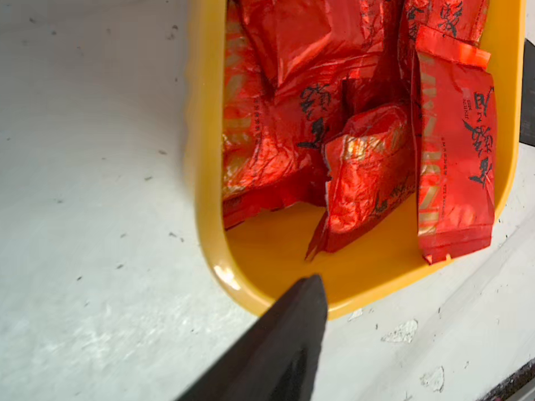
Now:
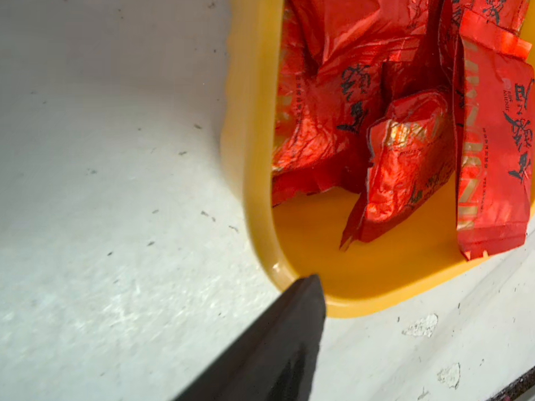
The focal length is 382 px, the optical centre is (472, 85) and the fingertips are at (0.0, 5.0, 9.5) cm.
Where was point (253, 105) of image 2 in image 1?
[200, 131]
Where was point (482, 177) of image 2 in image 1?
[442, 184]
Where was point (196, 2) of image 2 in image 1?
[157, 34]
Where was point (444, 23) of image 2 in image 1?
[403, 39]
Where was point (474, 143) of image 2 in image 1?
[432, 152]
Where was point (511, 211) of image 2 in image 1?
[474, 214]
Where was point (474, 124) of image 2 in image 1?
[432, 134]
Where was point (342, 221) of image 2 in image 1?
[308, 234]
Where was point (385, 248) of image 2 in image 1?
[350, 257]
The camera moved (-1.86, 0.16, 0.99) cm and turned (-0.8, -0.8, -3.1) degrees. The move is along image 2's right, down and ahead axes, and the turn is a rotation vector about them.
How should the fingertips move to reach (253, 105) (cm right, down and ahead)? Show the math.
In image 1: (200, 131)
Lens distortion: small
Without the rotation = (200, 131) rotated by (0.8, 0.8, 3.1) degrees = (206, 111)
Parallax in x = 206 - 253 = -47 px
Pixels from centre = 206 - 472 = -266 px
Depth = (focal length * move right - pixels from centre * move ahead) / parallax = (382 * (-1.86) - (-266) * 0.99) / (-47) = (-710.52 - (-263.34)) / (-47) = -447.18 / (-47) = 9.5 cm
Right of the camera = (x - centre x) * depth / focal length = (253 - 472) * 9.5 / 382 = -5.4 cm
Down from the camera = (y - centre y) * depth / focal length = (105 - 85) * 9.5 / 382 = 0.5 cm
From the fingertips = (right, down, depth) - fingertips = (-5.4, 0.5, 9.5) - (0.0, 5.0, 9.5) = (-5.4, -4.5, 0.0) cm
Between the fingers? no
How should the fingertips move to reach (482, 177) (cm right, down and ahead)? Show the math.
In image 1: (442, 184)
Lens distortion: small
Without the rotation = (442, 184) rotated by (0.8, 0.8, 3.1) degrees = (442, 177)
Parallax in x = 442 - 482 = -40 px
Pixels from centre = 442 - 472 = -30 px
Depth = (focal length * move right - pixels from centre * move ahead) / parallax = (382 * (-1.86) - (-30) * 0.99) / (-40) = (-710.52 - (-29.7)) / (-40) = -680.82 / (-40) = 17.0 cm
Right of the camera ~ 0.4 cm
Down from the camera ~ 3.9 cm
From the fingertips = (right, down, depth) - fingertips = (0.4, 3.9, 17.0) - (0.0, 5.0, 9.5) = (0.4, -1.1, 7.5) cm
Between the fingers? no
